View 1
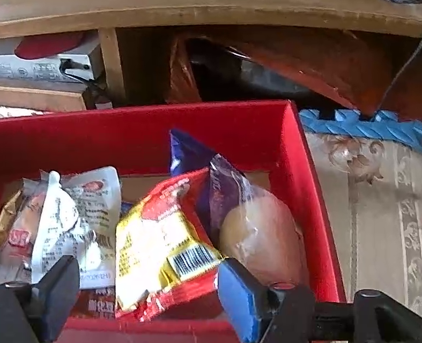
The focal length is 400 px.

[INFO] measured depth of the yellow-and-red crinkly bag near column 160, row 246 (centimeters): 22.2
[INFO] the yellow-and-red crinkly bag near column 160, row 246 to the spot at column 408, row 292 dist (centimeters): 19.2
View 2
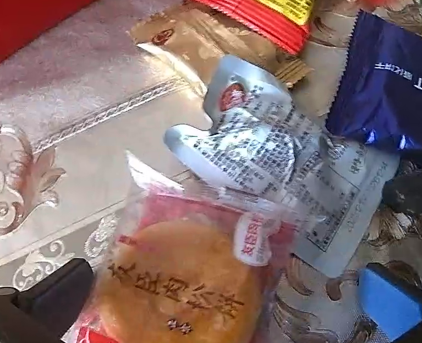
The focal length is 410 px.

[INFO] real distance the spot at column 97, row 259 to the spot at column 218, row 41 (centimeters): 11.1
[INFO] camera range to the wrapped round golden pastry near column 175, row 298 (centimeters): 12.5
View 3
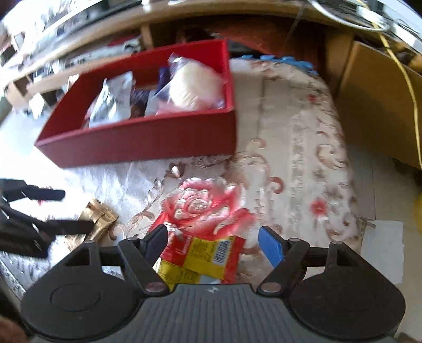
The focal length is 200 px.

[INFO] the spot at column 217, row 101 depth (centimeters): 20.5
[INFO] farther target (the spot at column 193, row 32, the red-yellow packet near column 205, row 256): spot at column 193, row 32
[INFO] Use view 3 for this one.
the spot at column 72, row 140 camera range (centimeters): 19.3
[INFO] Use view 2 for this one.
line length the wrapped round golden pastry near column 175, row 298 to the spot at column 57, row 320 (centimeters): 3.8
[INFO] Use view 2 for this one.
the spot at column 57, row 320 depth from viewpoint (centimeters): 10.6
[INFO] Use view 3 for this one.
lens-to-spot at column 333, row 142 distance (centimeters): 21.8
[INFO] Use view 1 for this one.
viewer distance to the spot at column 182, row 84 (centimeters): 43.2
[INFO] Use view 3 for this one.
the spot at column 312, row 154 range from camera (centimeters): 21.5
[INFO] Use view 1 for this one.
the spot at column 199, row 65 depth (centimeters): 43.4
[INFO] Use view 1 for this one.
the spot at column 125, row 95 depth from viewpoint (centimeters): 42.6
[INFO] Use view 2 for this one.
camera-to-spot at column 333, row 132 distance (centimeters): 16.3
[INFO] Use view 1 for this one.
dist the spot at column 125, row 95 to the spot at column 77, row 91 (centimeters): 6.5
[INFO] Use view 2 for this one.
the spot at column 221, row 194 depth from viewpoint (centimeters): 15.0
